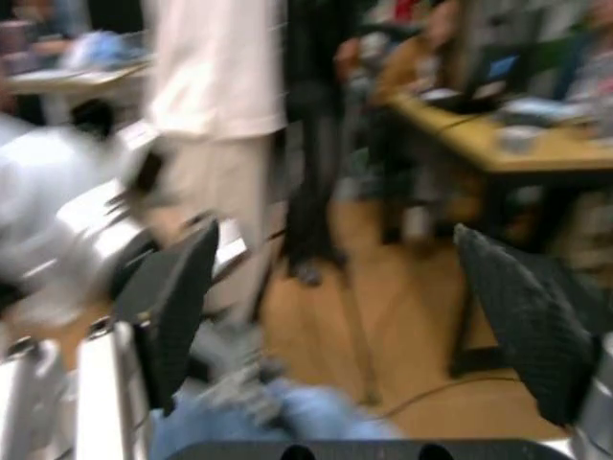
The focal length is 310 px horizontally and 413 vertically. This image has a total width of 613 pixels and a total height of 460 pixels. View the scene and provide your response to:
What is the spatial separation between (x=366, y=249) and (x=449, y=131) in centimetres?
87.5

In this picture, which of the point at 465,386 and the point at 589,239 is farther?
the point at 589,239

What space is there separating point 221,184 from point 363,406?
2.820ft

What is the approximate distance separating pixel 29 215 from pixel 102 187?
56 mm

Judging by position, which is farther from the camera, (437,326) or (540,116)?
(437,326)

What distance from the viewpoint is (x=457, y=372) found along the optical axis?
1284 mm

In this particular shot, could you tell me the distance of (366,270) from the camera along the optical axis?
1832 mm

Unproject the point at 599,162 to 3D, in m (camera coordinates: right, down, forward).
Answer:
(0.993, -0.163, 1.020)

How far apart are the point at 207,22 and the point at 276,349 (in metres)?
1.040

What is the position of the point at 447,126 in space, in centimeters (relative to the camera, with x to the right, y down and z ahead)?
(61.8, -32.3, 130.2)

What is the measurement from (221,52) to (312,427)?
59.0 cm

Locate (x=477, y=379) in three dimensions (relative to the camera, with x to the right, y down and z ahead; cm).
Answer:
(73.8, 47.2, 128.2)

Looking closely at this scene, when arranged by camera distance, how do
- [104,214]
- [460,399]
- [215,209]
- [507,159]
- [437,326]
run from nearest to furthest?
[104,214]
[215,209]
[507,159]
[460,399]
[437,326]

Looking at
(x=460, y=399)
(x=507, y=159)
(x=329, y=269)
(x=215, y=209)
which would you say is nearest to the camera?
(x=215, y=209)

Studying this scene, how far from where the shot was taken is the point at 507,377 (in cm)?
128.7

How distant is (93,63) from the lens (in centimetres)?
204.4

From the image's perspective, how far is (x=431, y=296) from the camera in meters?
1.666

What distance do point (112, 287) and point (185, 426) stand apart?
0.352 feet

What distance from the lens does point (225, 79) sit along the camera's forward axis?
66.3cm

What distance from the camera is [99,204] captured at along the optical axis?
26.8cm

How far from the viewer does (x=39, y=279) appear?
0.271 m

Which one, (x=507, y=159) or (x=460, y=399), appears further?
(x=460, y=399)

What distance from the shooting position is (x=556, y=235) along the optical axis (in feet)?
5.457
